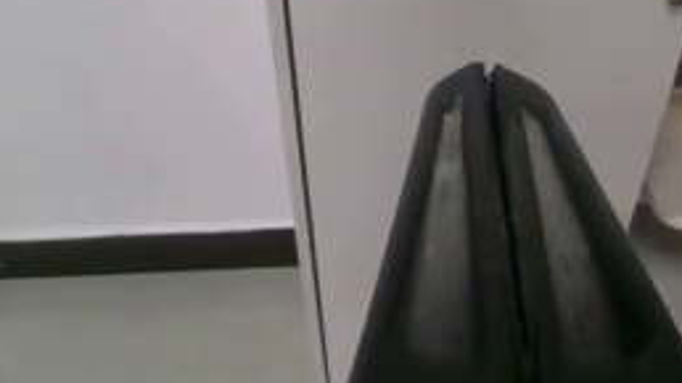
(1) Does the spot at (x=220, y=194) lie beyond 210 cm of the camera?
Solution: No.
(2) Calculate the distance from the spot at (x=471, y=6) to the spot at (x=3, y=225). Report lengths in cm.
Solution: 76.3 cm.
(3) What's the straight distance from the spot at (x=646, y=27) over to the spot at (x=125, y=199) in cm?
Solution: 69.5 cm.
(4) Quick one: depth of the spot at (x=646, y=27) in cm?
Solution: 51.1 cm.
